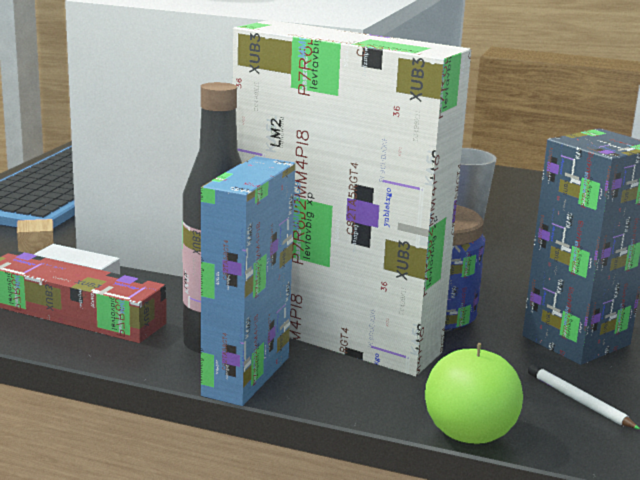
**depth from camera for the box located at 82,296
(Unit: inches)**
around 36.1 in

**What is the distance between the camera and the pen located at 581,397 in inches?**
around 33.0 in

**Any idea how far the box located at 82,296 is from the pen located at 581,397 in inches?**
around 17.3 in

**I want to know how far the point at 125,463 is from the camera. (Unit: inches)**
around 87.0 in

